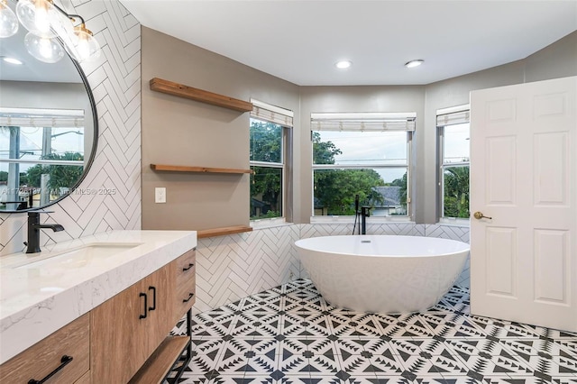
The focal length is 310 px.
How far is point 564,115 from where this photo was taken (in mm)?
2453

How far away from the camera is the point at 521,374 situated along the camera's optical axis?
74.7 inches

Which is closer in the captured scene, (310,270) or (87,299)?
(87,299)

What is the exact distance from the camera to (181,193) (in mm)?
2691

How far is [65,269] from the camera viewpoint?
1140mm

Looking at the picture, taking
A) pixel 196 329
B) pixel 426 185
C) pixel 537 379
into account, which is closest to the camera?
pixel 537 379

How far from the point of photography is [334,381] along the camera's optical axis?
1842mm

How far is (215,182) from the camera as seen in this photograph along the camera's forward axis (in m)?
2.95

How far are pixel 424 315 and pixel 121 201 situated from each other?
106 inches

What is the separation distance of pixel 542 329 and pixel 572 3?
2466 mm

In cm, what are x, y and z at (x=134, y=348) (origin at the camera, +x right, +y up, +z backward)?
(-64, -65, -128)

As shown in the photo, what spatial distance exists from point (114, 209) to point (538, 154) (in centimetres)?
333

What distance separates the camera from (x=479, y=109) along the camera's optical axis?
9.05 ft

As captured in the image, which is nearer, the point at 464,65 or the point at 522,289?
the point at 522,289

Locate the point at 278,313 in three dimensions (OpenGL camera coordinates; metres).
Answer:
(-0.10, -1.11, -2.84)

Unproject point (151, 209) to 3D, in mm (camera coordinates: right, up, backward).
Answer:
(-1101, -142, -2492)

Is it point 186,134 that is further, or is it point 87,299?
point 186,134

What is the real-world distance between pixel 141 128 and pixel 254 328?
6.06ft

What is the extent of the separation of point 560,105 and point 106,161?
3461 mm

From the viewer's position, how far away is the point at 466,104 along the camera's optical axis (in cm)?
350

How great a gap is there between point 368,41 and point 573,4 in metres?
1.43

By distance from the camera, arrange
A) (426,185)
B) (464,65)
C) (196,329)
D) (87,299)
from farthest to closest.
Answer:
(426,185)
(464,65)
(196,329)
(87,299)

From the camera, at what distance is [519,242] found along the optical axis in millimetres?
2602
